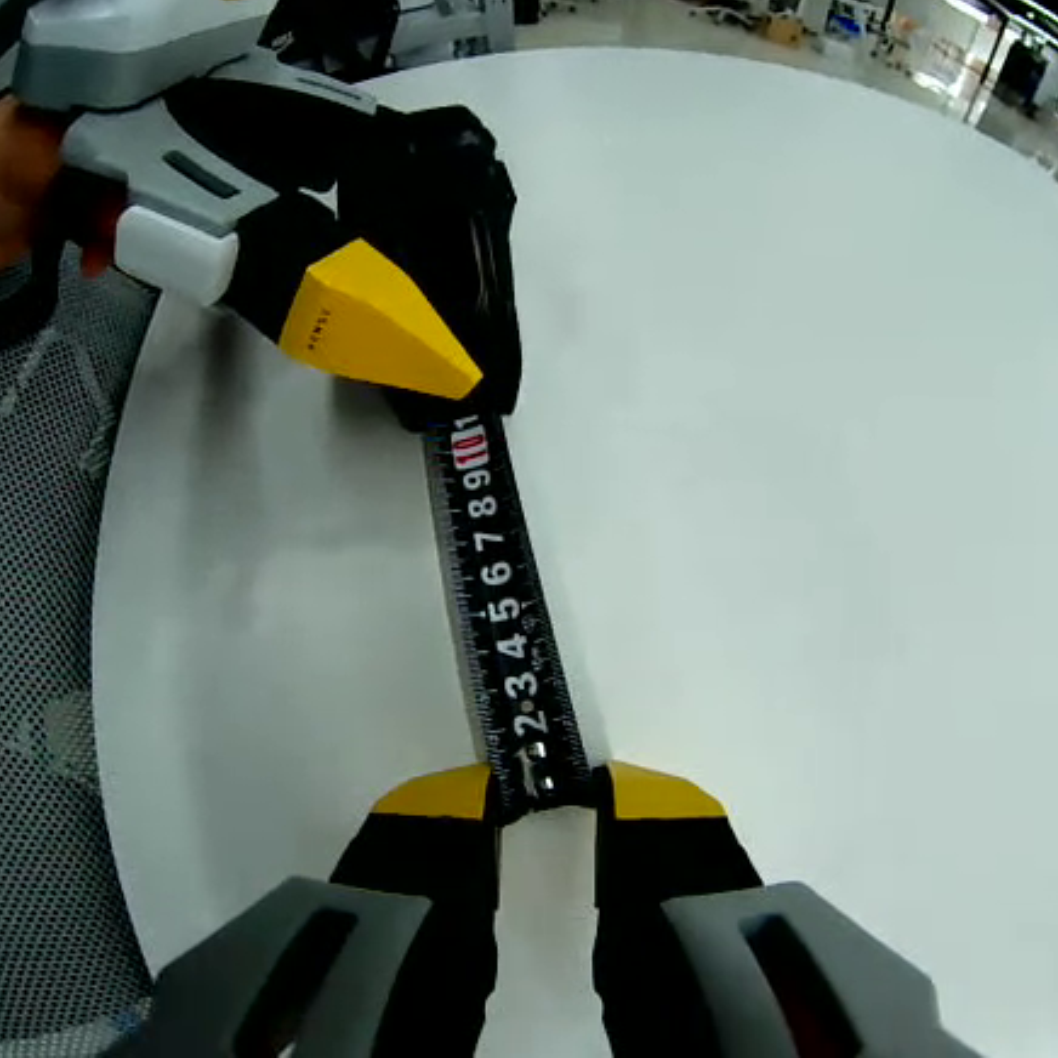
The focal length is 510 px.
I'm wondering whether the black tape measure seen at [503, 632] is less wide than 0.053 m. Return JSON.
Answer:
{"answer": true}
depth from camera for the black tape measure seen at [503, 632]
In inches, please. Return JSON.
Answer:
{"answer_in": 5}
